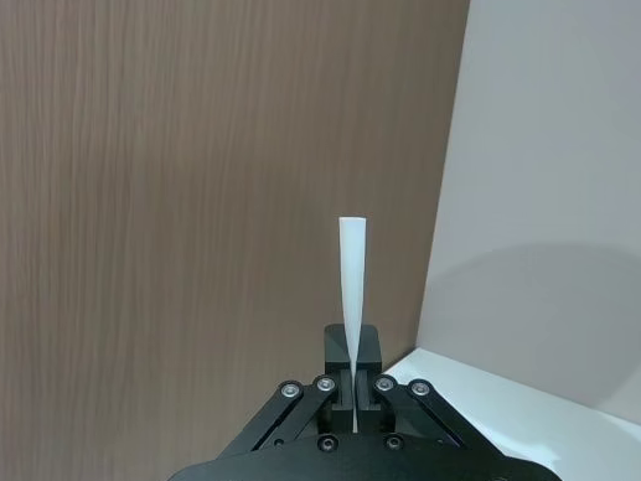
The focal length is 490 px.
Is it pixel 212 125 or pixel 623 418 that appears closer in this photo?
pixel 212 125

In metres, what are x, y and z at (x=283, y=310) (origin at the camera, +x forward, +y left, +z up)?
(0.487, 0.037, -0.069)

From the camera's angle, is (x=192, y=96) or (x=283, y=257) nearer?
(x=192, y=96)

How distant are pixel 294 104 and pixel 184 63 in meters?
0.12

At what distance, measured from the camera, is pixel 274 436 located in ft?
0.47

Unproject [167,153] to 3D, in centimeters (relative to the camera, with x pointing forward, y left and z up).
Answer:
(32.9, 10.2, 5.9)

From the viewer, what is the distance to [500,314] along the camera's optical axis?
74.6 centimetres

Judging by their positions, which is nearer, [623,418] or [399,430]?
[399,430]

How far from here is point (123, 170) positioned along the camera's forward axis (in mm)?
304

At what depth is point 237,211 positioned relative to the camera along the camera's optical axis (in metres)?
0.40

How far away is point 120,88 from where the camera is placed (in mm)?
290

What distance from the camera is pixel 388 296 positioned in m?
0.69

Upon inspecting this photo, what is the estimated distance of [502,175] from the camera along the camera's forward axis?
0.71 metres

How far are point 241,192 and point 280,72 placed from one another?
0.11 m

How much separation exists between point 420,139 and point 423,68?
0.303ft

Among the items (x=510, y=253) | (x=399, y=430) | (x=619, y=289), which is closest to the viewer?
(x=399, y=430)

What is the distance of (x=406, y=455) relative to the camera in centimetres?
13.6

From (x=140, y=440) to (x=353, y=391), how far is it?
0.28 meters

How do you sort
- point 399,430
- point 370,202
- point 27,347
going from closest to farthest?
1. point 399,430
2. point 27,347
3. point 370,202

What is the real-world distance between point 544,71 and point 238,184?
0.50 meters

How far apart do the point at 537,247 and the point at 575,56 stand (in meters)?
0.27

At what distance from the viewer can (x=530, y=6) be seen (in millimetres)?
658

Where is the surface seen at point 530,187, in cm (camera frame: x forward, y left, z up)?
(69.5, -30.3, 7.6)
